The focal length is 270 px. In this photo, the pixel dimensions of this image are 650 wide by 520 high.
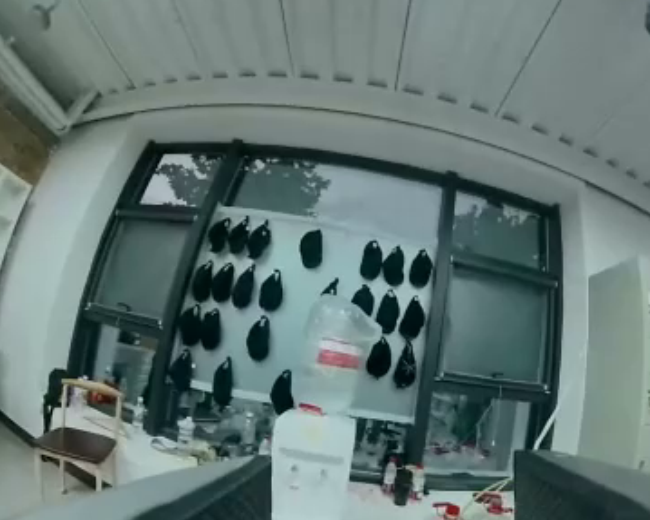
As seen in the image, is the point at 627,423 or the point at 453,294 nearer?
the point at 627,423

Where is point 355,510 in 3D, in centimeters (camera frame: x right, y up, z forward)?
(8.1, -119.0, 97.0)

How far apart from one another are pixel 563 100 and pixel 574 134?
31.7cm

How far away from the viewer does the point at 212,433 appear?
1546 millimetres

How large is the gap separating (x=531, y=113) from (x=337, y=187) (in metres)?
1.474

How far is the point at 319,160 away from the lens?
2130 millimetres

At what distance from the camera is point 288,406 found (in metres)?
1.495

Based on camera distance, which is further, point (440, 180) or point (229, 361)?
point (440, 180)

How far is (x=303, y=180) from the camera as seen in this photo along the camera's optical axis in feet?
6.959

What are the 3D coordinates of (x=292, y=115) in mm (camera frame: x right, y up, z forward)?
(-251, 1003, 1909)

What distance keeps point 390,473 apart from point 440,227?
158.6cm

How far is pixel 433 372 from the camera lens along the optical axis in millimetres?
1400

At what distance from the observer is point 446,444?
4.465 ft

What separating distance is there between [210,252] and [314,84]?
1359mm

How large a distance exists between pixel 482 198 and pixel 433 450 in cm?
188.6

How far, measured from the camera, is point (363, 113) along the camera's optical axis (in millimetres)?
1793

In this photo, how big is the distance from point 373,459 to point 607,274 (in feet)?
6.169

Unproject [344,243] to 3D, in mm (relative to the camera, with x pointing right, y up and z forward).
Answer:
(130, 111, 1862)

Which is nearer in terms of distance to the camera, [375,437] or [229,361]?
[375,437]

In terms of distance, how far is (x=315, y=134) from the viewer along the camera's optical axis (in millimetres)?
2016

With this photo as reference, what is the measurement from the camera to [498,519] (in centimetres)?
69.7
